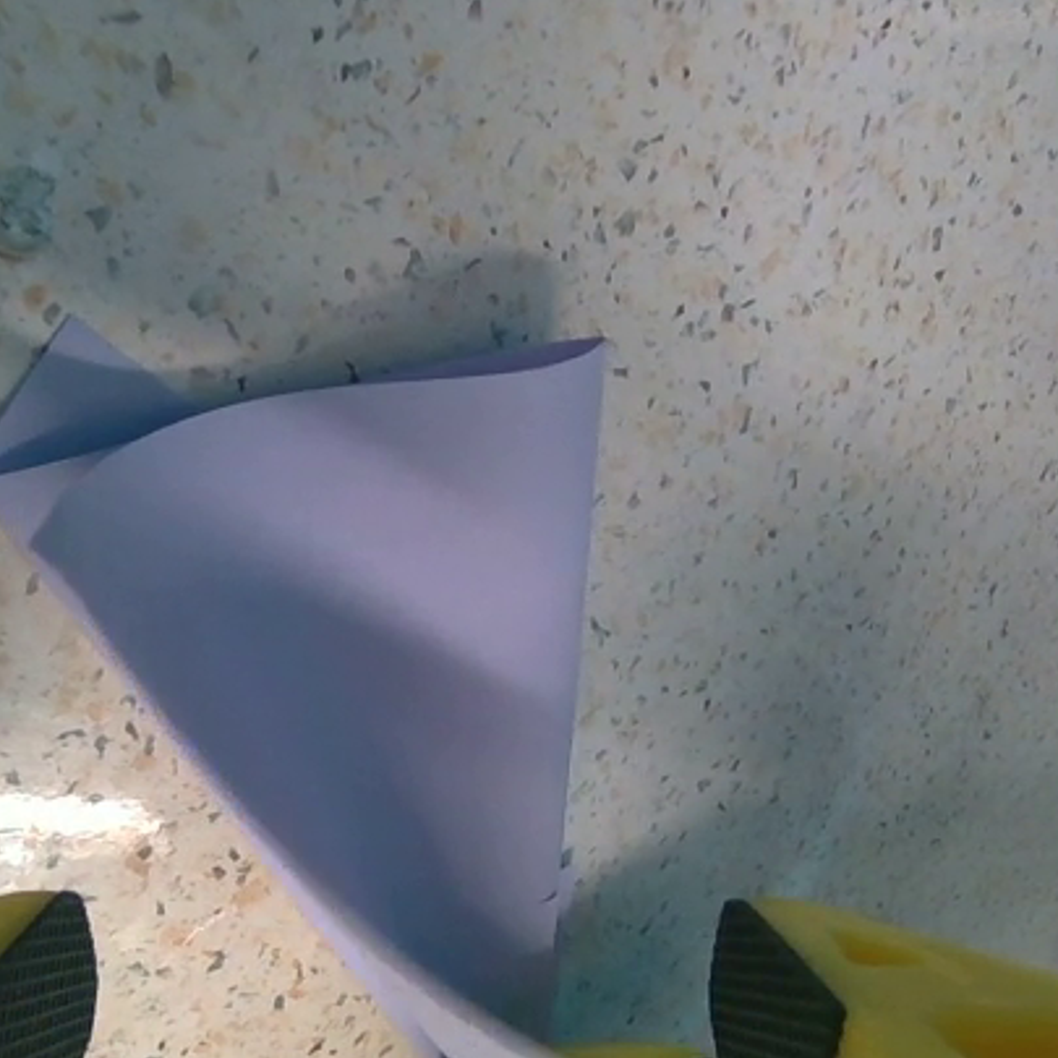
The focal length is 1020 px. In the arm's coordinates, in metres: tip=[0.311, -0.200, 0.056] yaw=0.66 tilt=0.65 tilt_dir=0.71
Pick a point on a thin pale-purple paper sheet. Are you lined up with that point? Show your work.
Thin pale-purple paper sheet: at (330, 578)
Spot straight below the gripper: (184, 725)
Offset right in the image ≈ 0.021 m
Offset up in the image ≈ 0.015 m
Image right, in the arm's axes = (cos(yaw), sin(yaw)) = (cos(0.66), sin(0.66)) = (0.790, 0.613)
Image up, in the arm's axes = (-sin(yaw), cos(yaw)) = (-0.613, 0.790)
Move = offset right * image right + offset up * image up = 0.021 * (0.790, 0.613) + 0.015 * (-0.613, 0.790) = (0.007, 0.025) m
Goal = tip + move = (0.311, -0.200) + (0.007, 0.025) = (0.318, -0.175) m
Length of the move = sqrt(0.007^2 + 0.025^2) = 0.026 m
Lined up (within 0.02 m)? 0.026 >= 0.02, so no
